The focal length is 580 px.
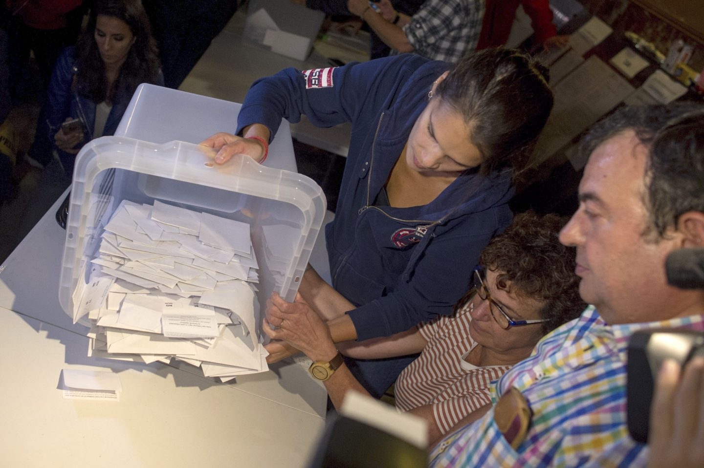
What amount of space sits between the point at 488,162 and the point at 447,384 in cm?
61

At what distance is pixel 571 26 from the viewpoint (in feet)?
10.4

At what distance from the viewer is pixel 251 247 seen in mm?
1354

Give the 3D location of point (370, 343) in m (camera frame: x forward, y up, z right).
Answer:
(1.70, -0.32, 0.06)

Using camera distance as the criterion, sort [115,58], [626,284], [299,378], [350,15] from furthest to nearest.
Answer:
1. [350,15]
2. [115,58]
3. [299,378]
4. [626,284]

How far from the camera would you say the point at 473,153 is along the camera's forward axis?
119 cm

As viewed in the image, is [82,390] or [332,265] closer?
[82,390]

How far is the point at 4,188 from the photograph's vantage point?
1.99 metres

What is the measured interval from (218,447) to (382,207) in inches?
26.2

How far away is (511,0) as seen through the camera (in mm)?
2449

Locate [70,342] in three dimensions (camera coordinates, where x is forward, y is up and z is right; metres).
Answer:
(1.28, -0.24, -0.62)

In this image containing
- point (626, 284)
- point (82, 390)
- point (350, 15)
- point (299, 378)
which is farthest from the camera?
point (350, 15)

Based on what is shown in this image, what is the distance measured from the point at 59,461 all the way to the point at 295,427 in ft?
1.58

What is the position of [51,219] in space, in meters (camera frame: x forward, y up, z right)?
(1.49, 0.04, -0.77)

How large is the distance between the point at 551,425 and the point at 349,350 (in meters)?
0.93

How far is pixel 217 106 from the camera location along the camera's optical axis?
1482 millimetres

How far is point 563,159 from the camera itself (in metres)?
2.93

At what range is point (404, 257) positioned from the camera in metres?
1.52

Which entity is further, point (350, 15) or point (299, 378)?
point (350, 15)

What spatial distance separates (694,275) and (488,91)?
564mm

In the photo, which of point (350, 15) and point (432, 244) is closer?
point (432, 244)

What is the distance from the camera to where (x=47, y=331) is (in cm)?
128

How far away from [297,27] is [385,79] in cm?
147
